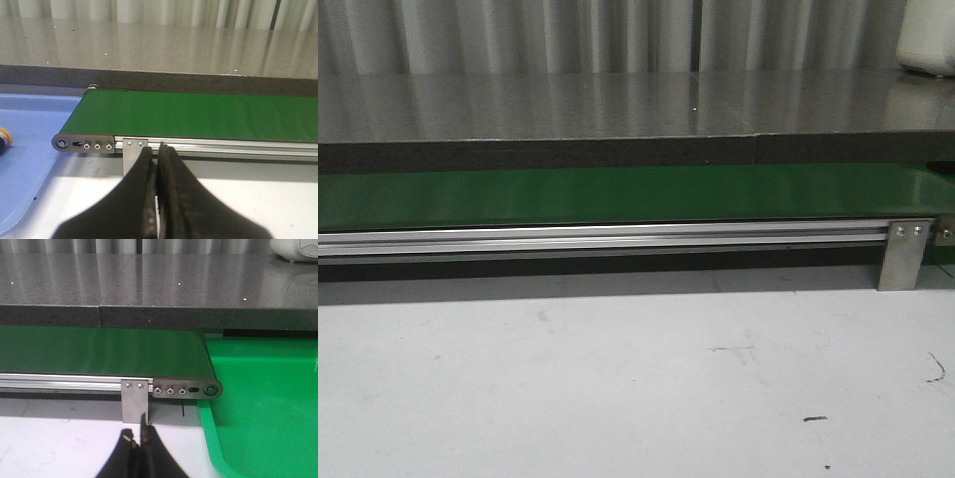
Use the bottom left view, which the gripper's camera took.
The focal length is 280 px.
Question: quick check: the green bin at <262, 413> left or right of the tool tip
Reply in plain English.
Answer: To line up with the green bin at <262, 413>, the gripper must shift right.

